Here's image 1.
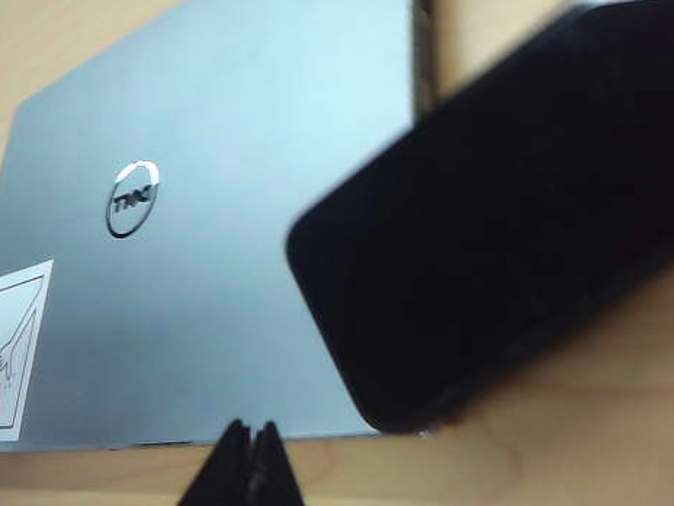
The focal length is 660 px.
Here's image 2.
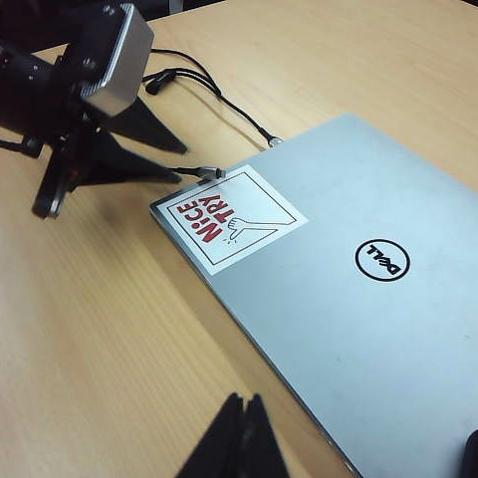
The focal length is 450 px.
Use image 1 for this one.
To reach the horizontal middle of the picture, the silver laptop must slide right.
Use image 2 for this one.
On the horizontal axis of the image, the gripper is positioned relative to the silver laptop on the left.
